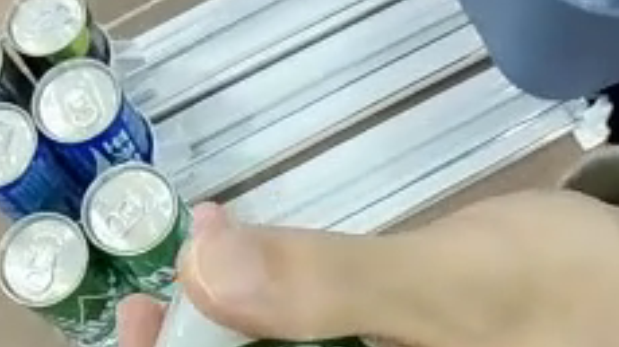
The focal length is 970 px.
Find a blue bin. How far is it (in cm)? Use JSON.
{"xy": [574, 36], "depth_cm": 35.8}
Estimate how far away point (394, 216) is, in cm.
62.3
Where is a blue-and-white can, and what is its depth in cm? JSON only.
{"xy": [84, 111], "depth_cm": 52.6}
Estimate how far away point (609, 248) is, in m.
0.23
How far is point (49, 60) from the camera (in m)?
0.57
